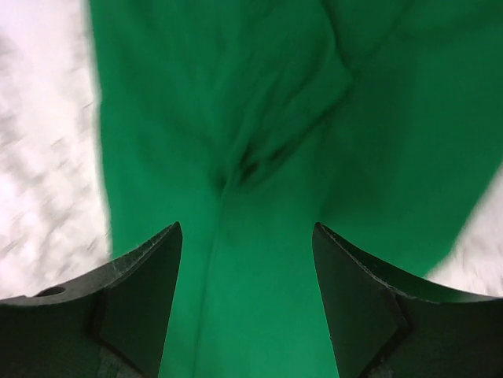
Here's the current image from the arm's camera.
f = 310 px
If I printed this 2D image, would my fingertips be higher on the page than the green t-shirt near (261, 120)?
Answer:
no
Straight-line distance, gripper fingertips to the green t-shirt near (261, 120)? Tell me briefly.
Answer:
roughly 5.6 cm
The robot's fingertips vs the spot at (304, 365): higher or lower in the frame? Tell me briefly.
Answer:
In the frame, the robot's fingertips appear higher than the spot at (304, 365).
